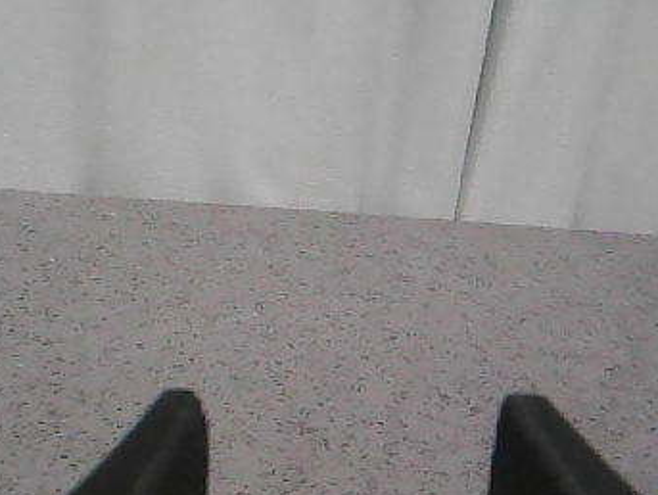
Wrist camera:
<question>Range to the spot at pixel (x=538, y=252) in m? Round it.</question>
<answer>0.64</answer>
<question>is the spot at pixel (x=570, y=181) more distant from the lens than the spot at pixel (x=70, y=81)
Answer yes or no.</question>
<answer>Yes</answer>
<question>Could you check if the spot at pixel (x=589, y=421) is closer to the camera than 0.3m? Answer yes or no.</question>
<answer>No</answer>
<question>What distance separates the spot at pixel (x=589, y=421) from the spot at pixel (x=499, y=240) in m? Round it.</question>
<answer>0.20</answer>
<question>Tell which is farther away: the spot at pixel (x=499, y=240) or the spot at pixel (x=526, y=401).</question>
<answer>spot at pixel (x=499, y=240)</answer>
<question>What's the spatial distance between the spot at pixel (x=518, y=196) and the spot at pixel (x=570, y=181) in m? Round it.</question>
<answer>0.04</answer>
